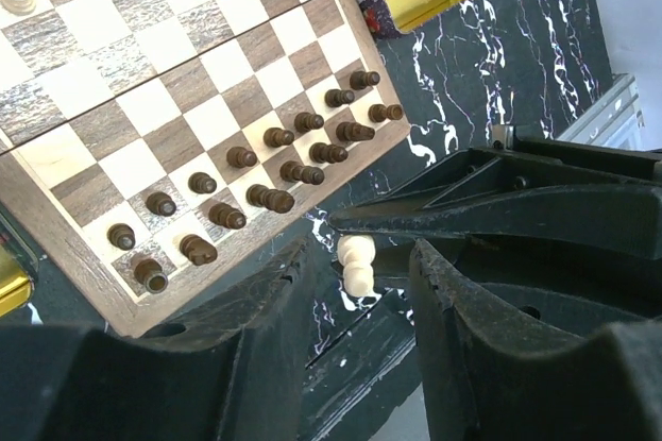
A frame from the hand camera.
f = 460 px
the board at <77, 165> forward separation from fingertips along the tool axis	4.3 inches
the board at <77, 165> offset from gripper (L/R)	left by 7.0 inches
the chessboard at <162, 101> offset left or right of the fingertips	left by 5.3 inches
